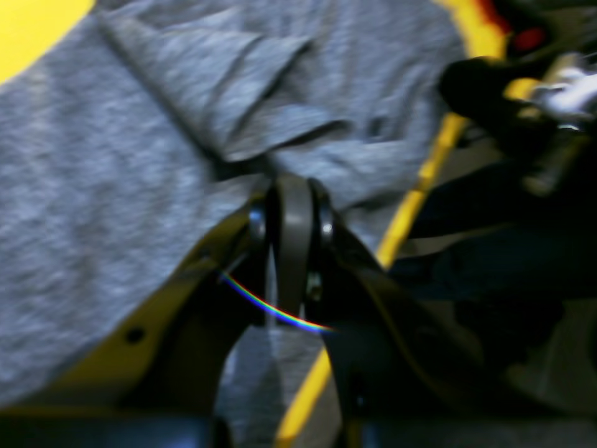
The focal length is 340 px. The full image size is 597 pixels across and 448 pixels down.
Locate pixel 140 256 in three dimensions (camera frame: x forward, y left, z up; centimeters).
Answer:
(13.0, 6.2, -1.3)

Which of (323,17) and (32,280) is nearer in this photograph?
(32,280)

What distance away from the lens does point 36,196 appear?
0.114 m

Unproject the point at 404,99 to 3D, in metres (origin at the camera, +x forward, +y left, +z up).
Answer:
(0.264, -0.082, 0.096)

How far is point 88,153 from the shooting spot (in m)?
0.126

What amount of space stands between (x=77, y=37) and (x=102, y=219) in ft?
0.278

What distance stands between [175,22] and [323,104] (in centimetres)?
9.2

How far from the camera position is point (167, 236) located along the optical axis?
0.138 metres

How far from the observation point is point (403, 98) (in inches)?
10.43

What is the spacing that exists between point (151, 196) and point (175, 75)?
0.057 meters

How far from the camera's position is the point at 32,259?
0.109m

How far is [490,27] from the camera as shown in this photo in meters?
0.379

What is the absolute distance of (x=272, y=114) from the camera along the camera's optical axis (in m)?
0.175

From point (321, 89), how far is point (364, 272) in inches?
6.30

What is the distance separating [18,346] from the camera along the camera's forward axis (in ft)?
0.339

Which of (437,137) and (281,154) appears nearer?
(281,154)

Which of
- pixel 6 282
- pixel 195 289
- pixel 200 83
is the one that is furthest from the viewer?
pixel 200 83

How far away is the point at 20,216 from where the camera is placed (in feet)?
0.361

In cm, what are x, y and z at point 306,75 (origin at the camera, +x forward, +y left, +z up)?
(20.5, -0.5, 8.9)

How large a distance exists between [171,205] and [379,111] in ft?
0.554

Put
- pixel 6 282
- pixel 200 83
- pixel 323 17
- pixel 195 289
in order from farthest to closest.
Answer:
pixel 323 17 → pixel 200 83 → pixel 6 282 → pixel 195 289
